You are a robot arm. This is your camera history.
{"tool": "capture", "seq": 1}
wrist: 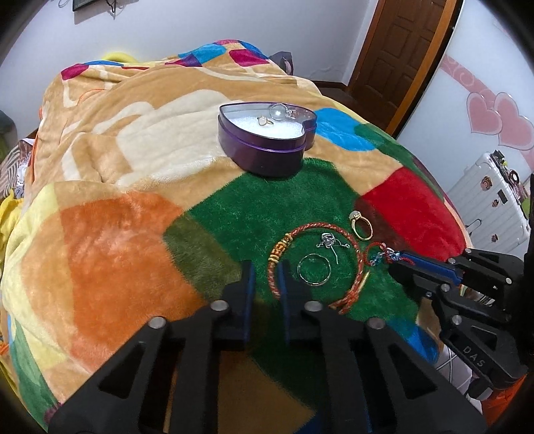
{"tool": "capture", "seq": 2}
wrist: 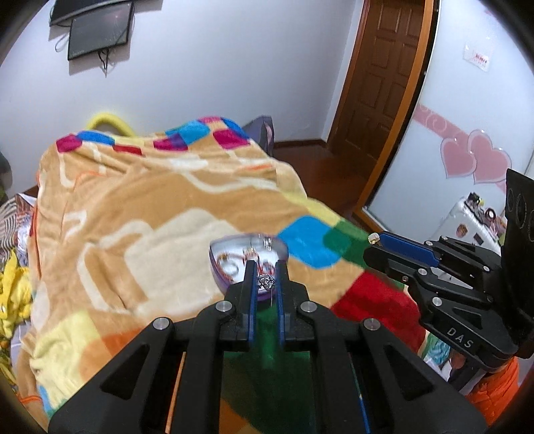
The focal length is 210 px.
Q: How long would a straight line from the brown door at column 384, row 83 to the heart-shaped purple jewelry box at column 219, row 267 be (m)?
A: 1.950m.
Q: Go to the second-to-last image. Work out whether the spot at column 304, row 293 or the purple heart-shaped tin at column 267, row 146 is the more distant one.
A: The purple heart-shaped tin at column 267, row 146.
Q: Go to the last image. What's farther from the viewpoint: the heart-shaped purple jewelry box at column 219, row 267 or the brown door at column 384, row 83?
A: The brown door.
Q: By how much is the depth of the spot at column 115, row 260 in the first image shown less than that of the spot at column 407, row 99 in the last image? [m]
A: 0.664m.
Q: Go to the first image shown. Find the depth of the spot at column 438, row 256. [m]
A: 0.145m.
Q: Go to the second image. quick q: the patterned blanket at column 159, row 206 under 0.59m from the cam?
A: Yes.
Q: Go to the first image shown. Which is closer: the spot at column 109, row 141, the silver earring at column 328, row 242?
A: The silver earring at column 328, row 242.
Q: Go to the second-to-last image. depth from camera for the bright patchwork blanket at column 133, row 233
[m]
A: 0.112m.
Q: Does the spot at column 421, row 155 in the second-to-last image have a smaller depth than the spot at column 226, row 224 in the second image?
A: No.
